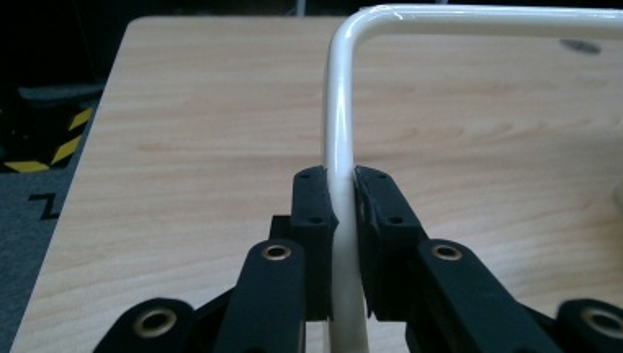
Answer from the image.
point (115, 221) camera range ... 20.3 cm
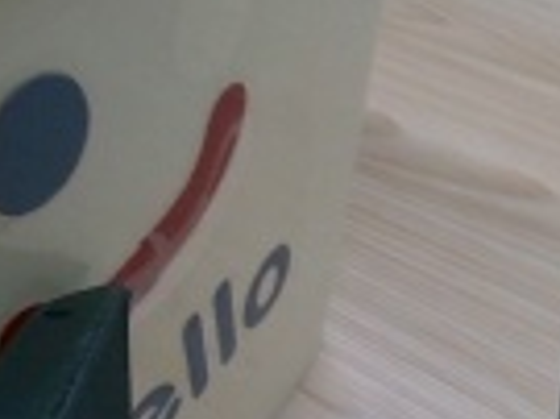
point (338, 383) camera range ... 19.9 cm
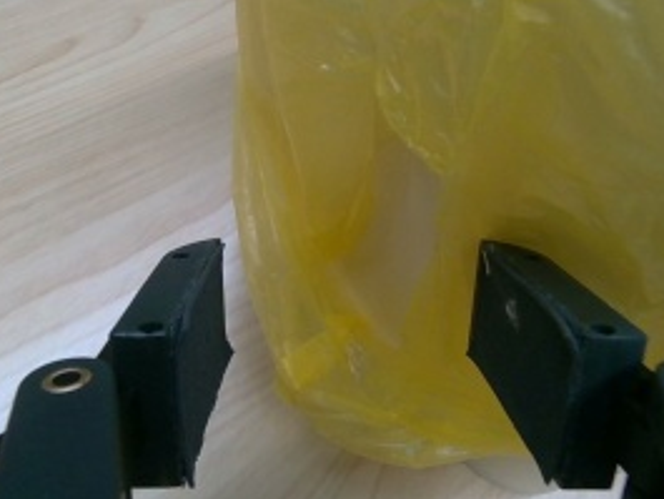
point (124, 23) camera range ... 24.7 cm
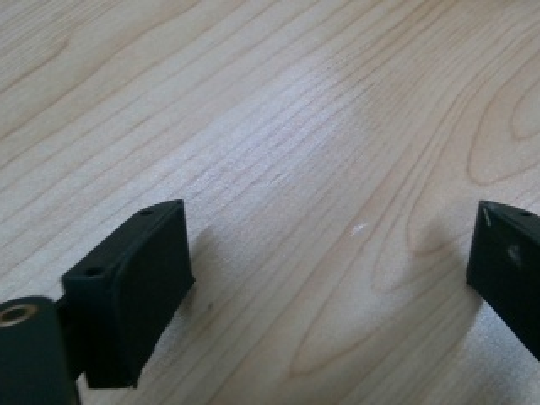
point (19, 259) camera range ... 10.8 cm
